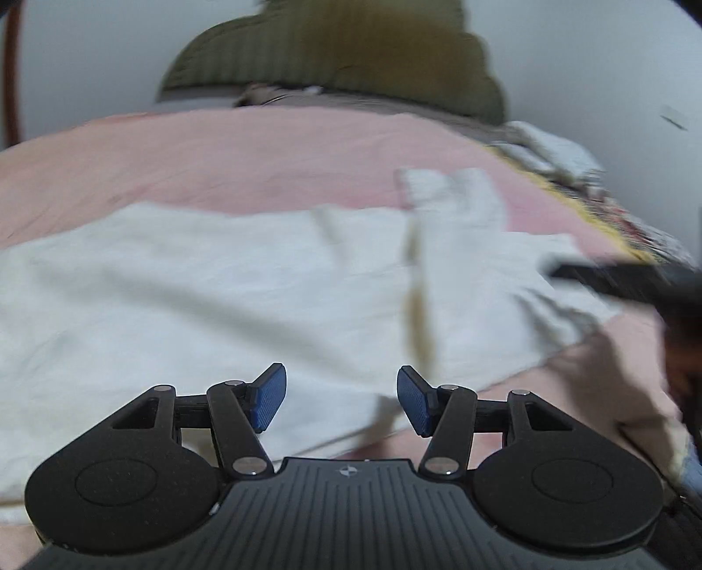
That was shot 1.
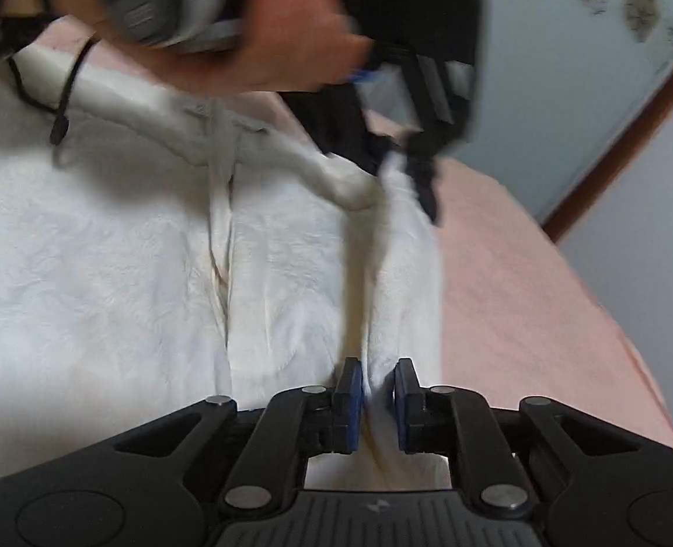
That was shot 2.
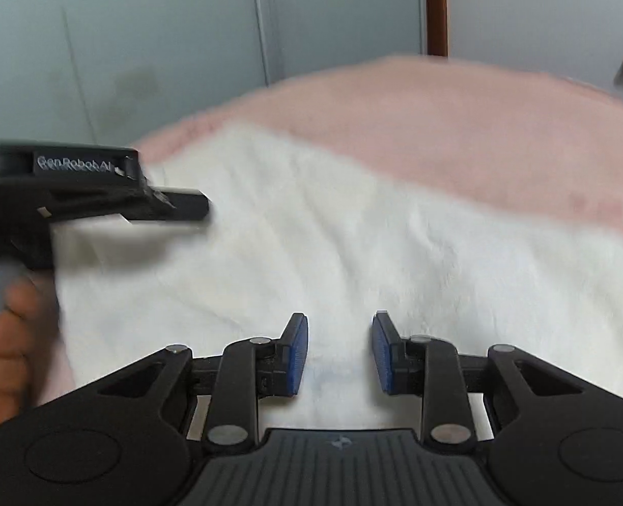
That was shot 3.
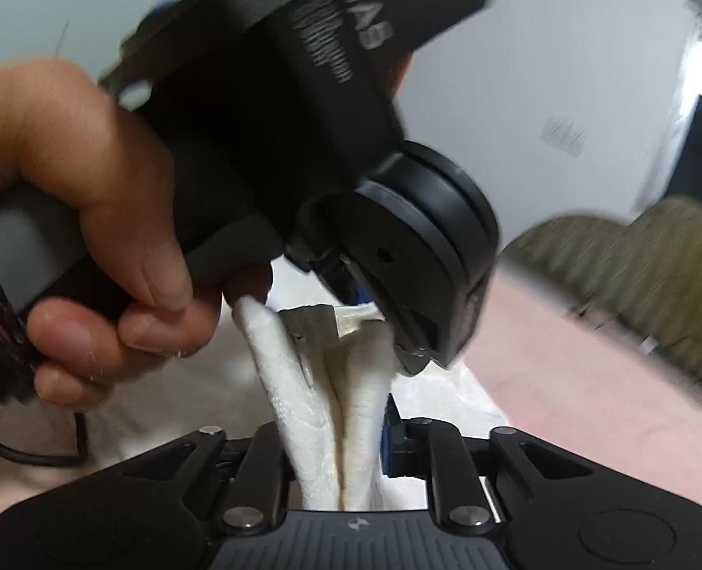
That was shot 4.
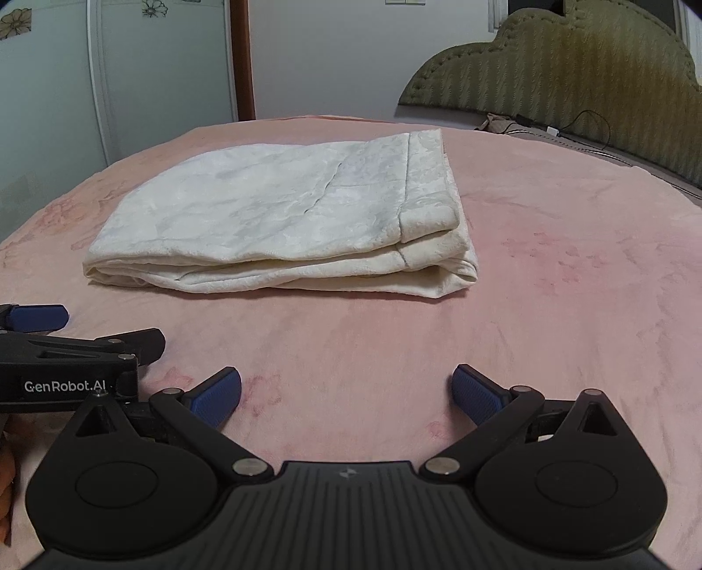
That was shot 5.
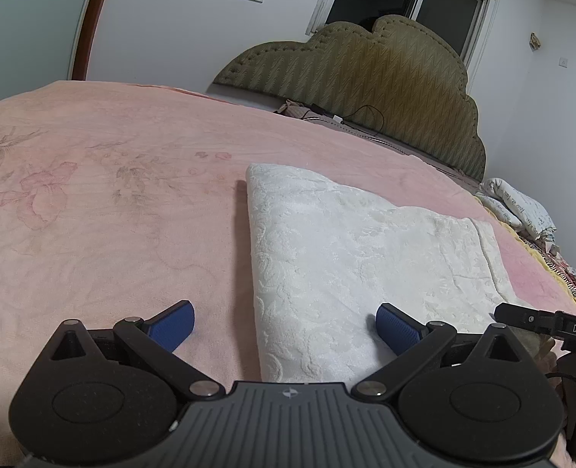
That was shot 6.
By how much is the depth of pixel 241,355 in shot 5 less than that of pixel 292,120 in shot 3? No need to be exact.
26 centimetres

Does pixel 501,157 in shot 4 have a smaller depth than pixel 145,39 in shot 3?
no

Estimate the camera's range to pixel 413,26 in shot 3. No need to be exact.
124 centimetres

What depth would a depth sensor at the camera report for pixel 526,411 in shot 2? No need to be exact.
8 centimetres

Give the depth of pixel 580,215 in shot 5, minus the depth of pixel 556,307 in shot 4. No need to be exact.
-102 centimetres

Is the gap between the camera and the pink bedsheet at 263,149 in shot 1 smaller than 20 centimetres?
no

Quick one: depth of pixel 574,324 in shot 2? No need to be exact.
48 centimetres

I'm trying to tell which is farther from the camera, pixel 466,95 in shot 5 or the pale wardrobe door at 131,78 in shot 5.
pixel 466,95 in shot 5

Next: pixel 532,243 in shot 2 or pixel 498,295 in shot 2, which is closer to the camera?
pixel 498,295 in shot 2

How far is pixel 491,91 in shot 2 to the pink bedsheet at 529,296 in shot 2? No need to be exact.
79 centimetres

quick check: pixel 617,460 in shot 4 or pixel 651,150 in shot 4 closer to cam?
pixel 617,460 in shot 4

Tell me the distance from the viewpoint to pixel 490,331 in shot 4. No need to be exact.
47 centimetres

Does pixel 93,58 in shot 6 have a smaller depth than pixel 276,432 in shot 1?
no

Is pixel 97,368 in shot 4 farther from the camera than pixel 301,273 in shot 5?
no

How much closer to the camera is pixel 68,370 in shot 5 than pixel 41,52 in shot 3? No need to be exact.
45 centimetres

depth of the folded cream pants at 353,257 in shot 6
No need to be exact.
18 centimetres

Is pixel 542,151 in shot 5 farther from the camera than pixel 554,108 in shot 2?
no

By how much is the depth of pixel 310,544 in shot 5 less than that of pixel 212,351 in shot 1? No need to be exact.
13 centimetres

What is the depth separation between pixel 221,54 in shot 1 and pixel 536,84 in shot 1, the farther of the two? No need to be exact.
59 centimetres

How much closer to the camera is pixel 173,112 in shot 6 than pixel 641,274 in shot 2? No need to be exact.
72 centimetres

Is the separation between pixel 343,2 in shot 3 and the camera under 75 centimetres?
no

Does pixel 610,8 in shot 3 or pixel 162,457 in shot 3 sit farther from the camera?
pixel 610,8 in shot 3

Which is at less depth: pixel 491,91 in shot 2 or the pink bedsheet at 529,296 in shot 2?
the pink bedsheet at 529,296 in shot 2

